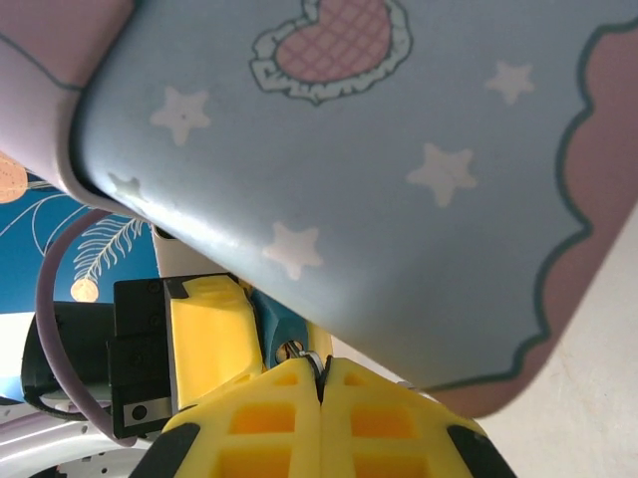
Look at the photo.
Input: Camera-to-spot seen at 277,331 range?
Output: 10.7 cm.
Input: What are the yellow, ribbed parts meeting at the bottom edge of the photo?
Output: The gripper's fingers
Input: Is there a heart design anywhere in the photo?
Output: Yes, there is a pink heart design with a ruffled border.
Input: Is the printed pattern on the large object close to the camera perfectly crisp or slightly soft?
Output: Slightly soft
